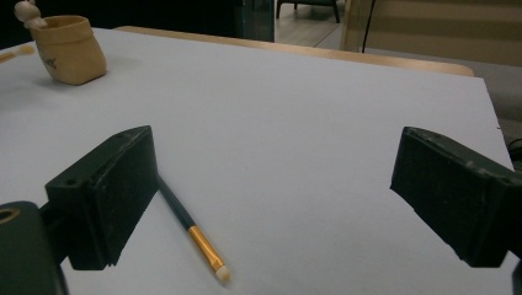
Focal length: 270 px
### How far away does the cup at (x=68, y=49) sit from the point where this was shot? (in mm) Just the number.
350

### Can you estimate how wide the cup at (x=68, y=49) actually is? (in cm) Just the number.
7.5

